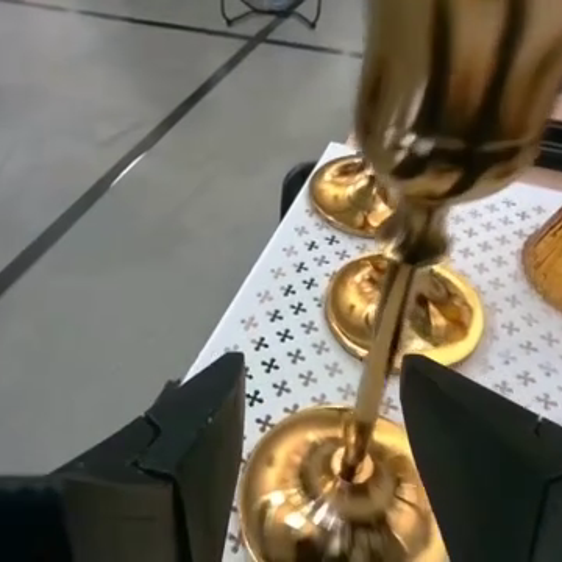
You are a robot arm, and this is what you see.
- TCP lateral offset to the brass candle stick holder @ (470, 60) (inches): right by 0.5
